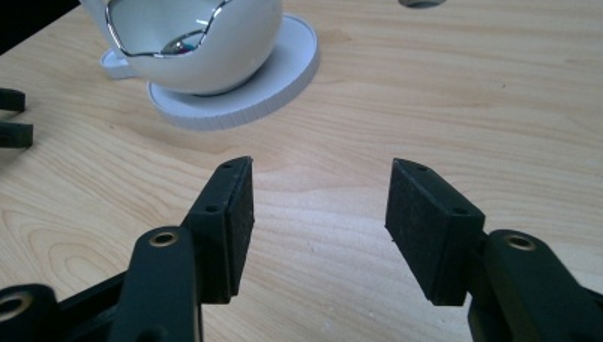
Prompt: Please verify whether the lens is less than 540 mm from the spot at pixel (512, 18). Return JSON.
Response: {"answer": true}

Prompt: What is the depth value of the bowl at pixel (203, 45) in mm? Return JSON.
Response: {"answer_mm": 216}

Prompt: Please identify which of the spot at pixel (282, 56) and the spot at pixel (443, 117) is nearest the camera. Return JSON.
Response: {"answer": "spot at pixel (443, 117)"}

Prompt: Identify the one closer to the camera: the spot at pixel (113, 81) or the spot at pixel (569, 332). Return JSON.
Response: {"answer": "spot at pixel (569, 332)"}

